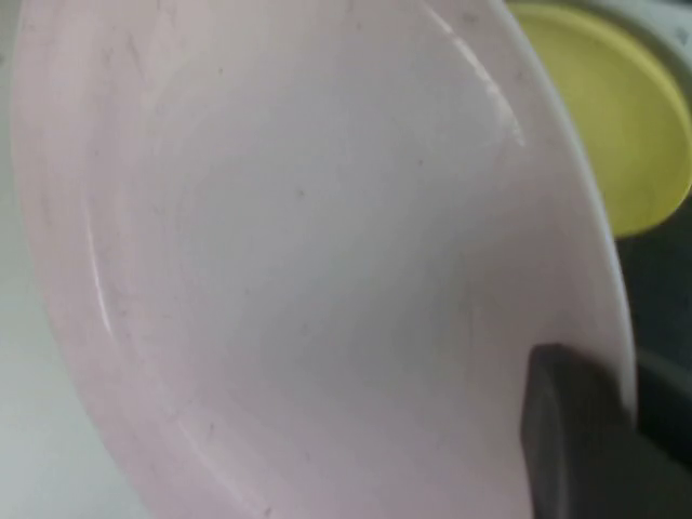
The surface at column 556, row 380 lies at roughly 103 millimetres from the camera.
The distance between the lens and the surface at column 623, row 41 is 356 millimetres.
Given the surface at column 536, row 395 and the surface at column 676, row 467, the farther one from the lens is the surface at column 536, row 395.
The distance between the lens and the surface at column 24, row 467 is 478 millimetres.
The distance between the lens and the surface at column 71, row 483 is 469 millimetres.
From the surface at column 598, row 395 to the surface at column 24, row 467 it is 484 millimetres.
The depth at the surface at column 598, row 395 is 93 millimetres.
